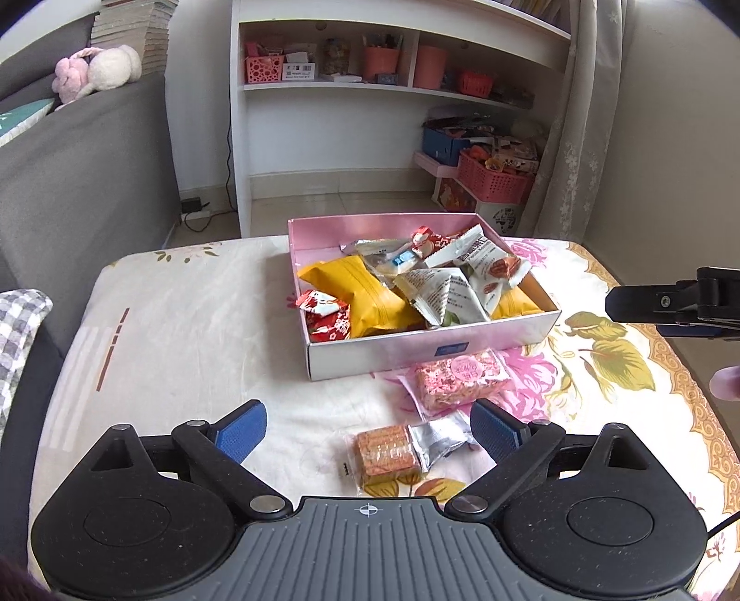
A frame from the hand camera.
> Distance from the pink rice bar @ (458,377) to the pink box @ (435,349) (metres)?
0.035
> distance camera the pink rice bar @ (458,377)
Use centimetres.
27.2
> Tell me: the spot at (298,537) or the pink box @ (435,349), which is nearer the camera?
spot at (298,537)
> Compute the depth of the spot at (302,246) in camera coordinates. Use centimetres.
41.1
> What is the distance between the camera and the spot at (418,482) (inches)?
9.2
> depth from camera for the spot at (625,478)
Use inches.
2.2
